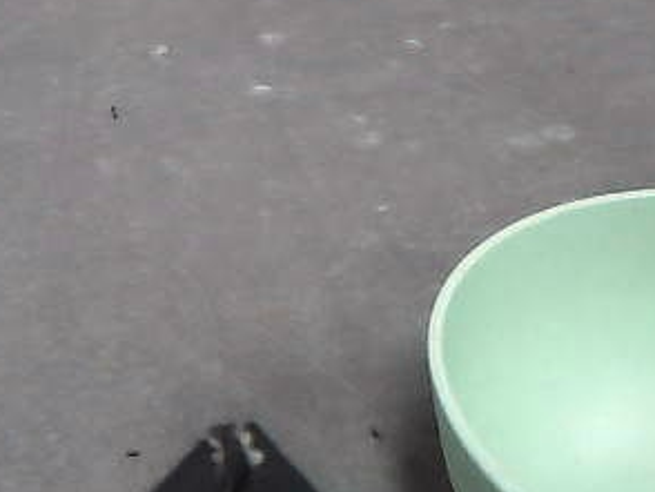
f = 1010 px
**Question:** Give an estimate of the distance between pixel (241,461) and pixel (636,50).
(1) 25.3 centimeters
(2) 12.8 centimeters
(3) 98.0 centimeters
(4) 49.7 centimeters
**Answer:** (4) 49.7 centimeters

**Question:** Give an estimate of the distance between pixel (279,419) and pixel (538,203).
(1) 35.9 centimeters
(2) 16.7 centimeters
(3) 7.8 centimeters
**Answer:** (2) 16.7 centimeters

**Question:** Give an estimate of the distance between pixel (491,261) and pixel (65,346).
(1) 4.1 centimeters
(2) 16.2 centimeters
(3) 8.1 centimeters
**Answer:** (2) 16.2 centimeters

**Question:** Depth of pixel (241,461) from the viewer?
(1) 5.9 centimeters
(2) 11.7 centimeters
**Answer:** (2) 11.7 centimeters

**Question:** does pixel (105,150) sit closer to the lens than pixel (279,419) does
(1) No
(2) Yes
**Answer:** (1) No

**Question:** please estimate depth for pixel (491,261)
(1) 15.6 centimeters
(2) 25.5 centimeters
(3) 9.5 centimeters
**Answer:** (2) 25.5 centimeters

